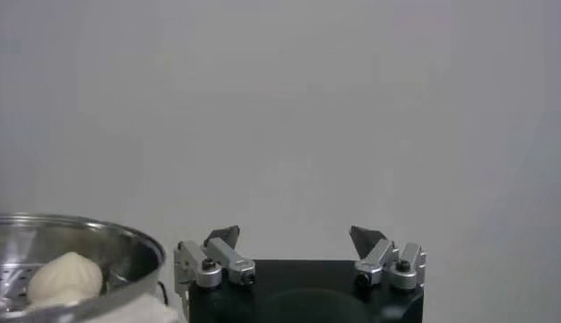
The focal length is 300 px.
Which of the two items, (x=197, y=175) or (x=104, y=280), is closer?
(x=104, y=280)

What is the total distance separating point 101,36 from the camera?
2.296 feet

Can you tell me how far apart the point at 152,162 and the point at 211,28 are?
1.059 feet

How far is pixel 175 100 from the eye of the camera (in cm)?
65.3

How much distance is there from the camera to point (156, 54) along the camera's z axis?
0.677m

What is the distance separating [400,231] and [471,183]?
13.7 centimetres

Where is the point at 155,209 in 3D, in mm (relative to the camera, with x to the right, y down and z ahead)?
(-273, 105, 648)

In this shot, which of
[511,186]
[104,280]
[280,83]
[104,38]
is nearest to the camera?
[104,280]

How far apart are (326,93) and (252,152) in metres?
0.181

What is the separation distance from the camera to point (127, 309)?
0.878 ft

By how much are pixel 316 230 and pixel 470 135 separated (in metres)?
0.299

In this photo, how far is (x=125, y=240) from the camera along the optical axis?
43.8cm

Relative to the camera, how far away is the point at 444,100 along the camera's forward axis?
19.66 inches

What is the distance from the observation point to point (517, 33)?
49.6 centimetres

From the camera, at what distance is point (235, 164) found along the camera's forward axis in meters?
0.595

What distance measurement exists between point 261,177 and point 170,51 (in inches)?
14.18

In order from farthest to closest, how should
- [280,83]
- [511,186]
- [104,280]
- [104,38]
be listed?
[104,38], [280,83], [511,186], [104,280]

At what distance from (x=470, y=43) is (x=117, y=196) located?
2.546 feet

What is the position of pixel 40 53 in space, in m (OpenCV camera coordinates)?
(-0.585, -0.263, 0.725)

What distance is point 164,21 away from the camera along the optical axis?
0.668 metres

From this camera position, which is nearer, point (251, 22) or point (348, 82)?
point (348, 82)

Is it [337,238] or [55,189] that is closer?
[337,238]

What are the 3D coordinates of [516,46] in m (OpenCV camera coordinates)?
(0.395, -0.192, 0.492)
